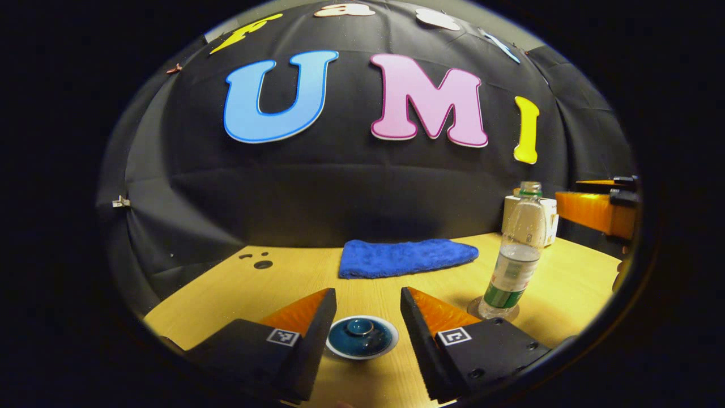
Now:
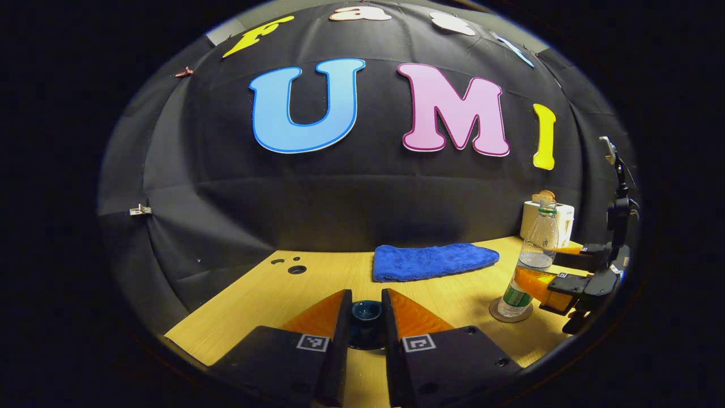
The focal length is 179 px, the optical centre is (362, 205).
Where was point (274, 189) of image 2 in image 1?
[241, 181]
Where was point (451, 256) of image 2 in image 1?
[426, 252]
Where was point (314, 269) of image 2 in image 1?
[280, 264]
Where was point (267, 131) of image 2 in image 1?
[236, 122]
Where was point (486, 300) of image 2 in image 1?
[464, 300]
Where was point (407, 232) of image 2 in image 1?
[378, 226]
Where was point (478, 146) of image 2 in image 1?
[454, 136]
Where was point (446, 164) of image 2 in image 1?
[418, 154]
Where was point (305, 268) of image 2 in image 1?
[271, 264]
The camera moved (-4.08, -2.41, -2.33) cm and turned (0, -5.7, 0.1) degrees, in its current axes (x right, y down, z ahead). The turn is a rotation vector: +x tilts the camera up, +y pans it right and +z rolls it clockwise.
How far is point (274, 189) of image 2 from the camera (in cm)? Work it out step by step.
Same point in image 1: (241, 181)
Lens distortion: too large to triangulate
Estimated depth ≈ 47.0 cm
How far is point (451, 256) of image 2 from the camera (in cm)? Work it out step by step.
Same point in image 1: (426, 252)
Lens distortion: too large to triangulate
Estimated depth ≈ 43.7 cm
